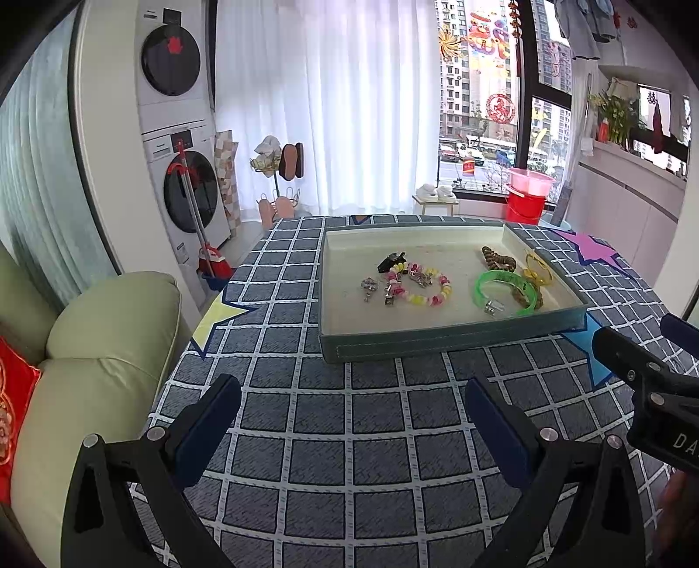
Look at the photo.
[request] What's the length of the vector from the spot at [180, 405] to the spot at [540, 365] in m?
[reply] 0.33 meters
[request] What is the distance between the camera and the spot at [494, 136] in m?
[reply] 1.57 meters
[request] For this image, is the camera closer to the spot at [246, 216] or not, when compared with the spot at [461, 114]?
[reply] no
